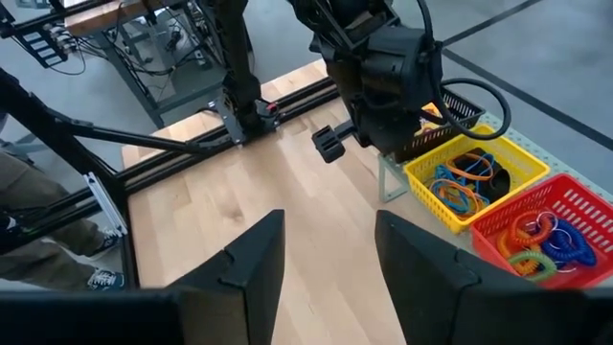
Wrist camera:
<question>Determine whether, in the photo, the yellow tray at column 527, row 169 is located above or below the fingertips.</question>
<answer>Above</answer>
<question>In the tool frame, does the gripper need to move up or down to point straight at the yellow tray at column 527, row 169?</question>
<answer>Down</answer>
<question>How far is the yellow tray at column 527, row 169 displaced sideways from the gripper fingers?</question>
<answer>Right: 11.8 in</answer>
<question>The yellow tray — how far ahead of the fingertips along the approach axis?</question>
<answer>12.3 in</answer>
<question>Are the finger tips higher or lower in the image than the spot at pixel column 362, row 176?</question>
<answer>Lower</answer>
